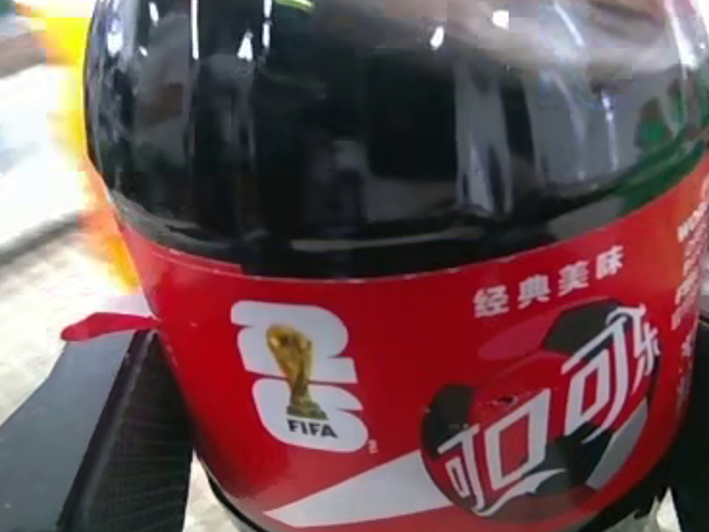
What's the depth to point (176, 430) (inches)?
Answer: 3.1
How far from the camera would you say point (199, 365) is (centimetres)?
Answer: 6.5
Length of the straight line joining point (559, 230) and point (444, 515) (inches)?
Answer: 1.1
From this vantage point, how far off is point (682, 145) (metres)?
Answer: 0.060
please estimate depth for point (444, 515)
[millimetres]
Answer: 65
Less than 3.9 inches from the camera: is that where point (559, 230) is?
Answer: Yep.
